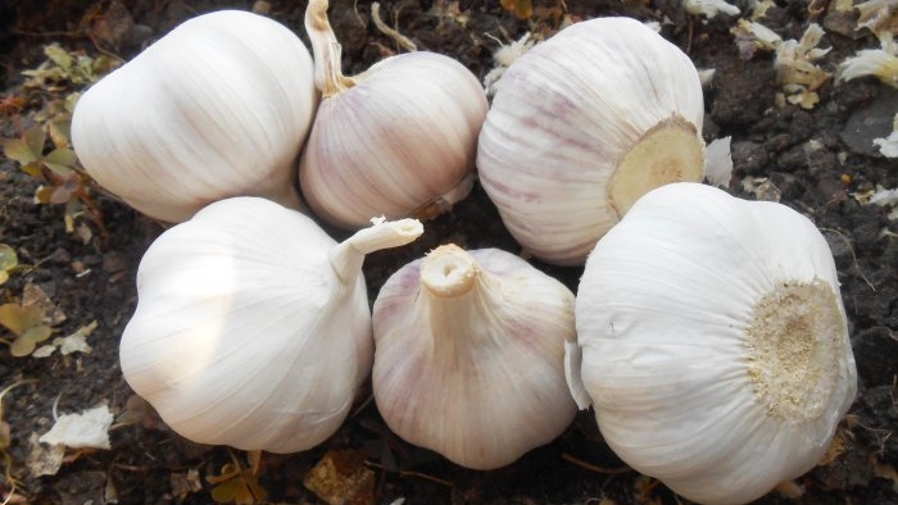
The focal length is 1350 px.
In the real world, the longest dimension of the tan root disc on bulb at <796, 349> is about three centimetres.
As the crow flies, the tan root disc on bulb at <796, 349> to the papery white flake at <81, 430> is sixteen centimetres.
